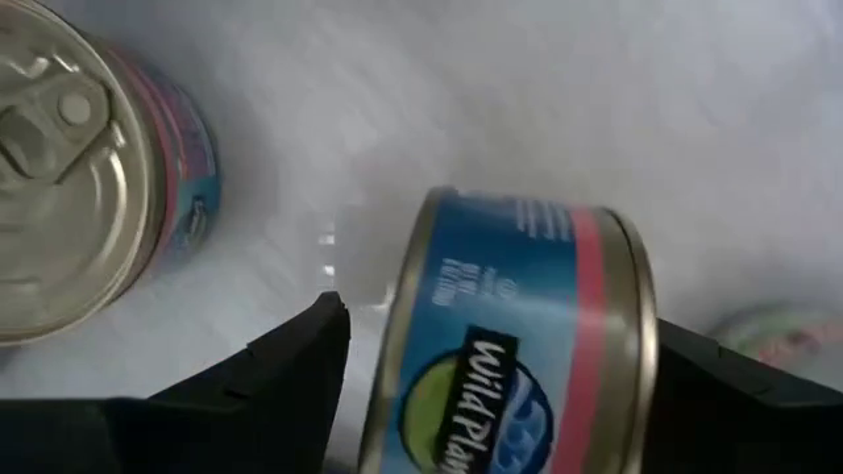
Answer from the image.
How much should the hand move up or down, in its own frame, to line up with the blue-and-red labelled tin @ (177, 125)? Answer: Shift 45 mm up to line up.
In this picture, how far from the camera is the blue-and-red labelled tin @ (177, 125)? Answer: That's 117 mm.
How far to the side of the end effector does the blue-and-red labelled tin @ (177, 125) lie? Answer: 79 mm to the left or so.
Distance between end-effector fingertips and the tuna can @ (516, 375)? Answer: The fingertips are 41 mm from the tuna can @ (516, 375).
